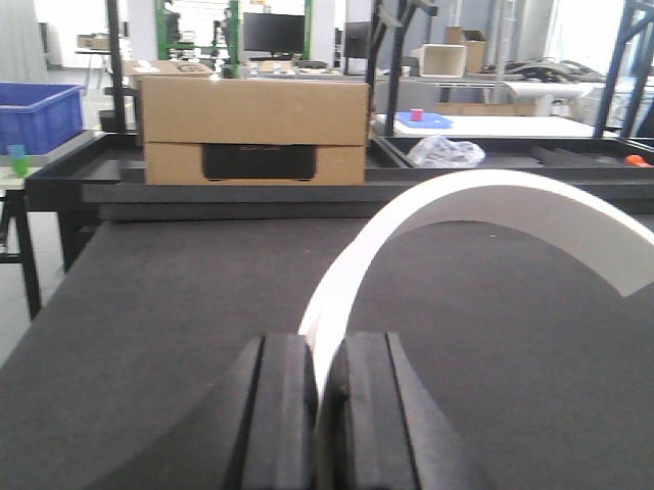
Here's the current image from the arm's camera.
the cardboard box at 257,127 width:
21.2 cm
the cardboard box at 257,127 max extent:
45.6 cm
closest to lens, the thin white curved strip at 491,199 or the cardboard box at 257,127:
the thin white curved strip
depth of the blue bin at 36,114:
155.3 cm
